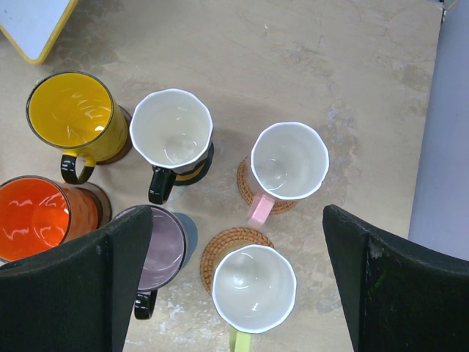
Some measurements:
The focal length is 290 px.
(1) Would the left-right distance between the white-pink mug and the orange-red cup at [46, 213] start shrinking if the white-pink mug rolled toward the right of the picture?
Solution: no
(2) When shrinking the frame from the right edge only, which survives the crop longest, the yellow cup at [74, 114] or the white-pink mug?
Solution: the yellow cup
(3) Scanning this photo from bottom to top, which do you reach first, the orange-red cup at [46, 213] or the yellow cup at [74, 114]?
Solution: the orange-red cup
